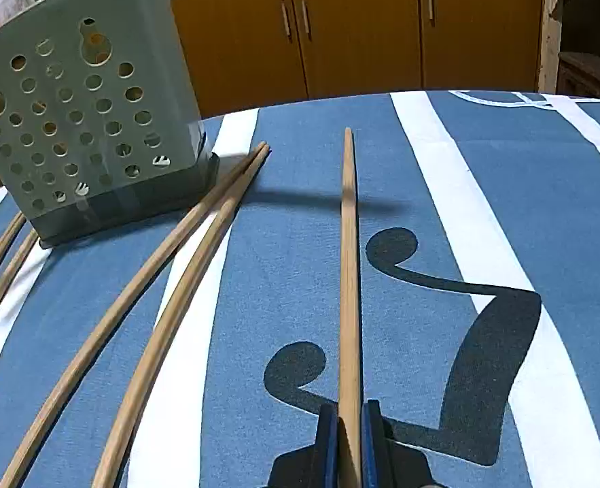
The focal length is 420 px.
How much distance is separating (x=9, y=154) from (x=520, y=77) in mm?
1505

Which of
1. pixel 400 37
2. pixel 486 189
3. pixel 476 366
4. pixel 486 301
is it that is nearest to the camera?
pixel 476 366

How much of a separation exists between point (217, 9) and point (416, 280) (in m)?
1.30

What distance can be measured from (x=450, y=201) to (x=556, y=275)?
0.07 m

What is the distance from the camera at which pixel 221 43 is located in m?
1.24

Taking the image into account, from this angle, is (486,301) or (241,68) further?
(241,68)

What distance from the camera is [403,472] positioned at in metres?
0.08

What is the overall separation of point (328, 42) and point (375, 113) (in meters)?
1.10

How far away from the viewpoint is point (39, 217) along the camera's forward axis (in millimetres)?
239

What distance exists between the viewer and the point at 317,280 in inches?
7.02

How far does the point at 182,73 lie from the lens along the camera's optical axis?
0.738 ft

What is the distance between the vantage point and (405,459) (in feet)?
0.28

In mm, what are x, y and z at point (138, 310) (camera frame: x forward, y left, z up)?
(186, 76, -29)

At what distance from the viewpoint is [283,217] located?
0.715 ft

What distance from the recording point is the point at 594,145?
0.24m

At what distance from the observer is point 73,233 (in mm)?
248

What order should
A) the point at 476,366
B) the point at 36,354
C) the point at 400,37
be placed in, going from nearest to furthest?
the point at 476,366 → the point at 36,354 → the point at 400,37

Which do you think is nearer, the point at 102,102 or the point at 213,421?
the point at 213,421

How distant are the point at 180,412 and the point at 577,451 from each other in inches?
5.48

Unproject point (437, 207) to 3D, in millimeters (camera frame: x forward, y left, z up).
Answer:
(204, -68, 19)

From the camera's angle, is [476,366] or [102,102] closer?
[476,366]

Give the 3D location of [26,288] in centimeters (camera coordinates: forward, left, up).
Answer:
(22.3, 17.3, -2.0)

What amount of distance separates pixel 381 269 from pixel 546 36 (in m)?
1.36
